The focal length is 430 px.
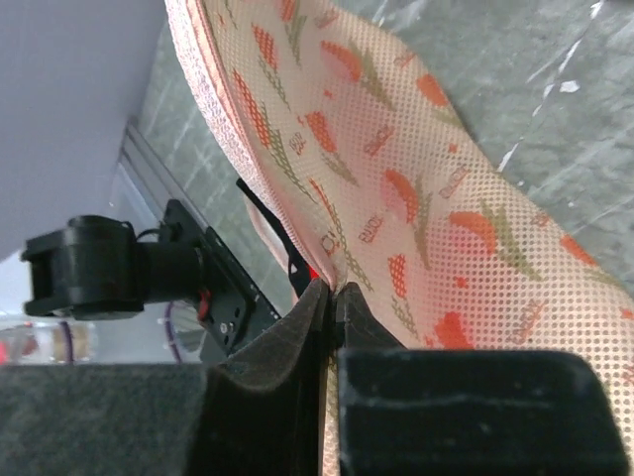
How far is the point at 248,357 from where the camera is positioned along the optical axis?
0.269ft

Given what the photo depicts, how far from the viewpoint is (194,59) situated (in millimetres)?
142

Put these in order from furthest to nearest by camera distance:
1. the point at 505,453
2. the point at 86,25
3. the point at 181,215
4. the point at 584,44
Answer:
the point at 86,25 > the point at 181,215 > the point at 584,44 > the point at 505,453

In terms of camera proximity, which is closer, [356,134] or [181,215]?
[356,134]

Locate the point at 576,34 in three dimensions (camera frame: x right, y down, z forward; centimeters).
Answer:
(13.1, -10.3, 20.5)

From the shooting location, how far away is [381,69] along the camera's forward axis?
0.789ft

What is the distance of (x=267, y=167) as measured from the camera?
146 millimetres

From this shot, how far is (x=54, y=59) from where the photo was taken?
547 millimetres

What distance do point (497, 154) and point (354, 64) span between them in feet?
0.311

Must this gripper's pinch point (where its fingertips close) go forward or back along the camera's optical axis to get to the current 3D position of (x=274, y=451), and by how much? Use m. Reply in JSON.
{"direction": "back", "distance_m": 0.094}

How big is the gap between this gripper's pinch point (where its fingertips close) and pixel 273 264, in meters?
0.247

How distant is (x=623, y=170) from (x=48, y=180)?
2.234 ft

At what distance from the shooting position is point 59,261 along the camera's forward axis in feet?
1.217

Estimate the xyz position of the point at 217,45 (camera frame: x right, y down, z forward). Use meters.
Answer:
(-0.032, -0.062, 0.141)

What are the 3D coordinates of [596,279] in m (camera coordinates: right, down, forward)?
(0.130, 0.019, 0.189)

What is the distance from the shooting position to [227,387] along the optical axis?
0.038m

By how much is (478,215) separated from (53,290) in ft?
1.115

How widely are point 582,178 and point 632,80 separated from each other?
4.9cm

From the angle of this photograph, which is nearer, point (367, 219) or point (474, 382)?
point (474, 382)

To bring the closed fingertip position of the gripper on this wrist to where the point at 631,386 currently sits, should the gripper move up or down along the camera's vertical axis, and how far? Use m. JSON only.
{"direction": "down", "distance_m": 0.043}

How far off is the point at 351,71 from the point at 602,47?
0.126 metres

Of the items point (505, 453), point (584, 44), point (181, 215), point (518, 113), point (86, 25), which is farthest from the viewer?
point (86, 25)

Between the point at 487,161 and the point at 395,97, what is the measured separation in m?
0.063

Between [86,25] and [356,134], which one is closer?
[356,134]

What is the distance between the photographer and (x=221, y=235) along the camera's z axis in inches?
18.06

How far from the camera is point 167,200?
527 mm

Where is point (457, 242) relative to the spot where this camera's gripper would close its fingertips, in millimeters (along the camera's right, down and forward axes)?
(65, -16, 68)
